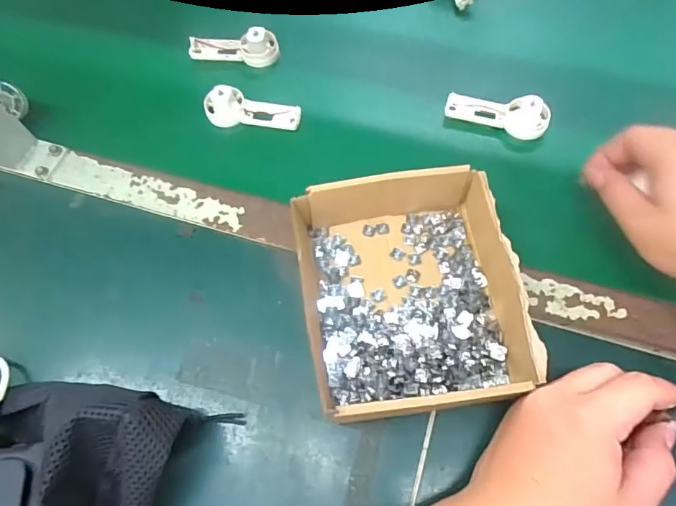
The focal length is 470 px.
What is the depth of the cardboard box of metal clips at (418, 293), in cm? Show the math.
Endpoints: (403, 171), (440, 408)
Actual size ≈ 17.8 cm
Apparent size = √((440 − 403)² + (408 − 171)²) = 240 px
Distance = focal length × actual size ÷ apparent size = 470 × 17.8 ÷ 240 = 34.9 cm
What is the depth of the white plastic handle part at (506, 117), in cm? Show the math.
Endpoints: (444, 115), (551, 117)
Actual size ≈ 10.1 cm
Apparent size = √((551 − 444)² + (117 − 115)²) = 107 px
Distance = focal length × actual size ÷ apparent size = 470 × 10.1 ÷ 107 = 44.4 cm
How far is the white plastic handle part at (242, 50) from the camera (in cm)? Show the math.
Endpoints: (188, 49), (279, 49)
Actual size ≈ 9.8 cm
Apparent size = 279 − 188 = 91 px
Distance = focal length × actual size ÷ apparent size = 470 × 9.8 ÷ 91 = 50.6 cm
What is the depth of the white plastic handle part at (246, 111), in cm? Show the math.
Endpoints: (203, 105), (301, 110)
Actual size ≈ 9.7 cm
Apparent size = √((301 − 203)² + (110 − 105)²) = 98 px
Distance = focal length × actual size ÷ apparent size = 470 × 9.7 ÷ 98 = 46.5 cm
